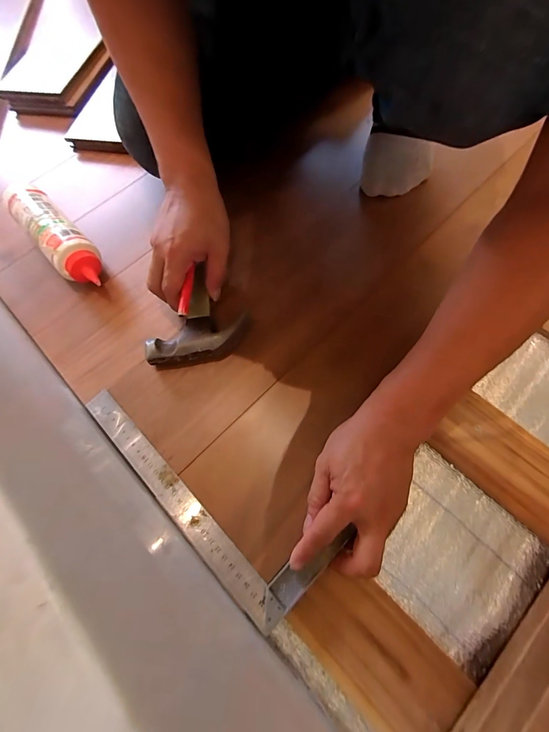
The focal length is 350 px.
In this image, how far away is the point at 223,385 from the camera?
39.9 cm

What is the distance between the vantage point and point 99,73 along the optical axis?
63.8cm

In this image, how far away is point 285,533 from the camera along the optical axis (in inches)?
13.01

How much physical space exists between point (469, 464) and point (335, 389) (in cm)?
15.9

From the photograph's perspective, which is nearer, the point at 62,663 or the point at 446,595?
the point at 62,663

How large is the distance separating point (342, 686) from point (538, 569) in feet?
0.689

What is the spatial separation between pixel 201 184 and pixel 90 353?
0.241 meters

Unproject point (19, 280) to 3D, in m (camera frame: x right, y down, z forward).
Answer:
(-0.360, -0.120, 0.489)

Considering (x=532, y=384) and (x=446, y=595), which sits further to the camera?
(x=532, y=384)

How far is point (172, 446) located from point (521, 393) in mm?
392

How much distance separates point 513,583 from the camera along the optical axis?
0.323 metres

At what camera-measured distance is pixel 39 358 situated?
42.7 centimetres

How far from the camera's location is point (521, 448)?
1.194 ft

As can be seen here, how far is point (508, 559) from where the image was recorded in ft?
1.082

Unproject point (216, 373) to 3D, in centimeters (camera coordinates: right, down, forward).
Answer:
(-6.8, 0.9, 40.7)

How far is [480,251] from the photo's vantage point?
12.27 inches

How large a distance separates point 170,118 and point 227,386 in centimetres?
28.6

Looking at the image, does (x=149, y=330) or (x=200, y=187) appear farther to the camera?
(x=149, y=330)

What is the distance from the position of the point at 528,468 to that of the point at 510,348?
5.62 inches

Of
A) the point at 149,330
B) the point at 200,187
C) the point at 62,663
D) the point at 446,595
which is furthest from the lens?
the point at 149,330

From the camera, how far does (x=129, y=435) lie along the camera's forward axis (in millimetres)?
380

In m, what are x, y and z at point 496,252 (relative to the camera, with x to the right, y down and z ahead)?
(0.185, -0.094, 0.289)

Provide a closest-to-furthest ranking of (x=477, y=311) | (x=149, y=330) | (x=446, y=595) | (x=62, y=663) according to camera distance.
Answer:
(x=62, y=663), (x=477, y=311), (x=446, y=595), (x=149, y=330)
